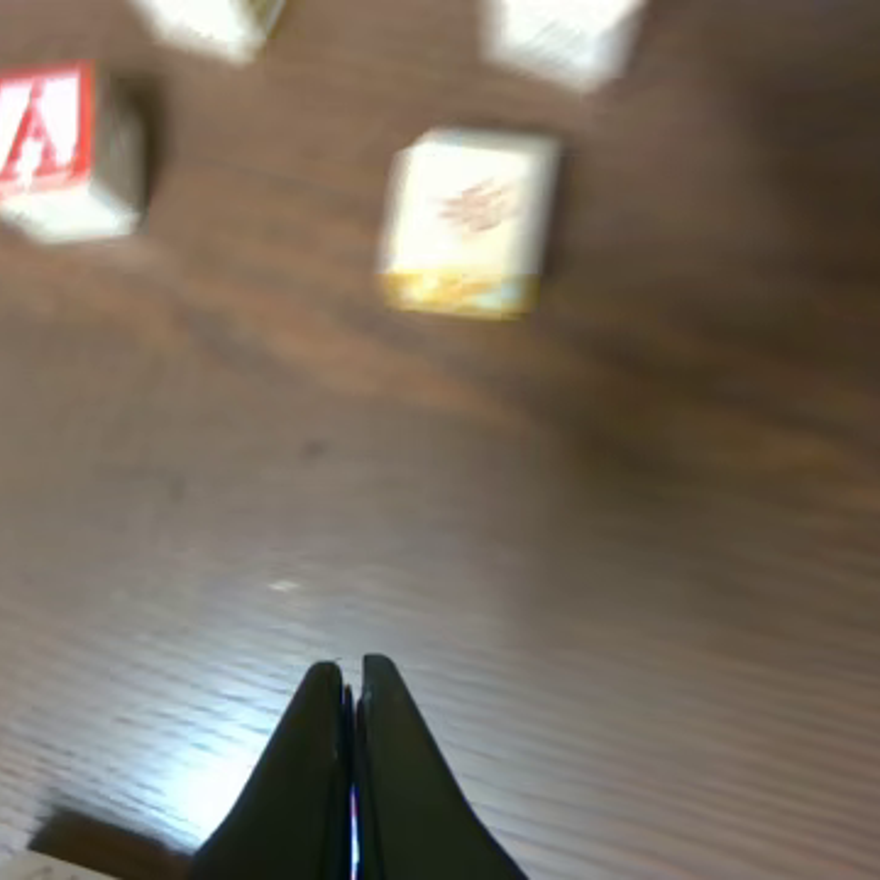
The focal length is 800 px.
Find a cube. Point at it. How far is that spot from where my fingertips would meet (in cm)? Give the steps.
Where the fingertips would meet: pixel (335, 727), depth ≈ 9.5 cm
Cube: pixel (59, 121), depth ≈ 19.7 cm
Forward = object depth - fingertip depth = 19.7 - 9.5 = 10.2 cm
Right of the fingertips ≈ -6.9 cm
Down from the fingertips ≈ -11.3 cm
Straight-line distance = sqrt(forward^2 + right^2 + down^2) = sqrt(10.2^2 + (-6.9)^2 + (-11.3)^2) = 16.7 cm
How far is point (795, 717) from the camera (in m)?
0.178
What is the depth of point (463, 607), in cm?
19.5
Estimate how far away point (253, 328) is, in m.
0.213
